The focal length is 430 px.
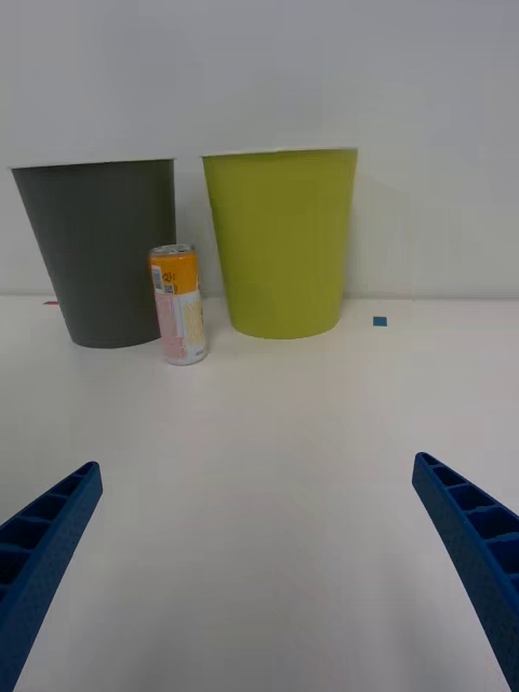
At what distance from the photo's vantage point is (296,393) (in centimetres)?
43.5

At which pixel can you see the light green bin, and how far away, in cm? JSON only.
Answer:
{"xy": [281, 243], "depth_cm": 50.4}

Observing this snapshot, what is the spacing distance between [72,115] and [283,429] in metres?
0.61

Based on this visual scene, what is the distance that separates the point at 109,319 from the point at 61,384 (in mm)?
109

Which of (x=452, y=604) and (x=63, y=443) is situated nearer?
(x=452, y=604)

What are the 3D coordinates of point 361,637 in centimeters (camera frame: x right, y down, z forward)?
(5.2, 14.6, 21.1)

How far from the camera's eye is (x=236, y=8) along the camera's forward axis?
22.04 inches

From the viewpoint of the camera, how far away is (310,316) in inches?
21.97

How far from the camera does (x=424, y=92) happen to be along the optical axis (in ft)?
1.85

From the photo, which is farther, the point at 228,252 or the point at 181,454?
the point at 228,252

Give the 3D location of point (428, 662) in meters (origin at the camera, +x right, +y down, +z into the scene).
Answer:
(0.081, 0.150, 0.199)

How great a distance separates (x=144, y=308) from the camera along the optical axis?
1.827 feet

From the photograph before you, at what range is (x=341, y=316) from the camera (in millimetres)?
637

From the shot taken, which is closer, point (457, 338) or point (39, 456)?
point (39, 456)

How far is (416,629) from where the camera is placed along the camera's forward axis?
0.21 meters

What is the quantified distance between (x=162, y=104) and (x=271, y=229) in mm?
309

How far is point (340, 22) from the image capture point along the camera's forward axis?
0.55m

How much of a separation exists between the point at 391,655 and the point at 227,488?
5.81 inches

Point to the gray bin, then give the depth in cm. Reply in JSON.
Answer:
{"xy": [100, 251], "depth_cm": 50.2}
